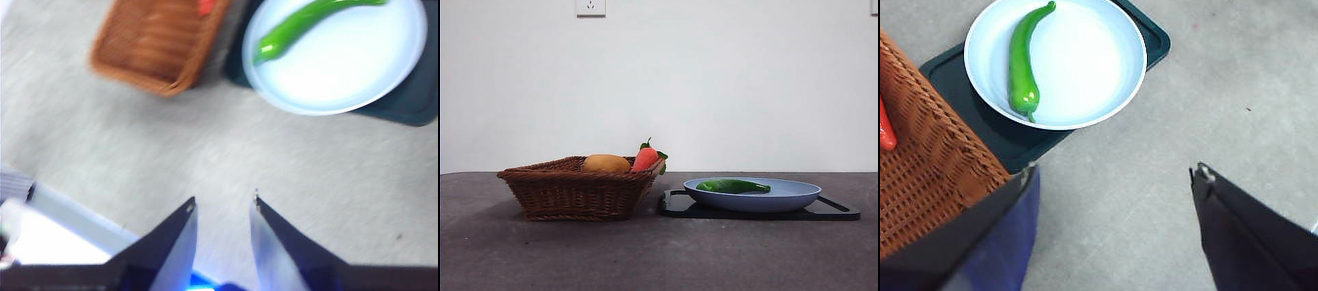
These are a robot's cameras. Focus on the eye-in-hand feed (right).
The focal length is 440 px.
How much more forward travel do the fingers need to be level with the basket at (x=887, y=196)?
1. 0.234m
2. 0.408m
1.
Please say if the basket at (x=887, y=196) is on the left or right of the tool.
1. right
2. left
2.
